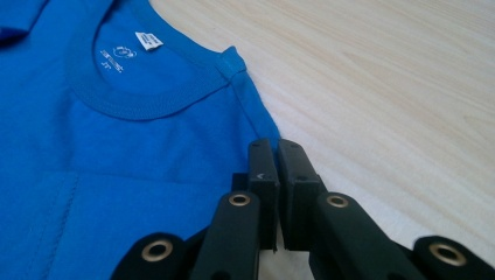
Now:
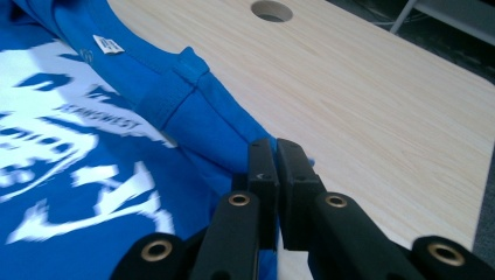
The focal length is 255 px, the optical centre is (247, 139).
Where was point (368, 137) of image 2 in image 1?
[409, 97]
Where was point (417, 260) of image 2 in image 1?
on the gripper
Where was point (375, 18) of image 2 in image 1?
out of view
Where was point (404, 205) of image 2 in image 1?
[460, 196]
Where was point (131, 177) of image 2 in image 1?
moved
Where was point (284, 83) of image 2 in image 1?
[294, 33]
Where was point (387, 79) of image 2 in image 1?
[448, 20]
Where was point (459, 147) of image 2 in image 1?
out of view
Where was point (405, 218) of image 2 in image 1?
[461, 215]
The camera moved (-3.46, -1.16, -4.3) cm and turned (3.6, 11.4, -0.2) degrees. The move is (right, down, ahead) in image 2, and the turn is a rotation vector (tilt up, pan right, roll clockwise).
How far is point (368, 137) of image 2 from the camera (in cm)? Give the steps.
Match in image 1: (409, 97)
Lens distortion: small
Corrected for the turn = (409, 97) rotated by (-3.6, -11.4, 0.2) degrees = (344, 117)
Parallax in x = 344 - 368 = -24 px
Pixels from centre = 344 - 247 = 97 px
Depth = (focal length * move right - pixels from centre * move ahead) / parallax = (255 * (-3.46) - 97 * (-4.3)) / (-24) = (-882.3 - (-417.1)) / (-24) = -465.2 / (-24) = 19.4 cm
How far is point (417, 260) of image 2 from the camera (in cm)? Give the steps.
Match in image 1: it moves with the camera, so can't triangulate
Estimated depth: about 5.3 cm
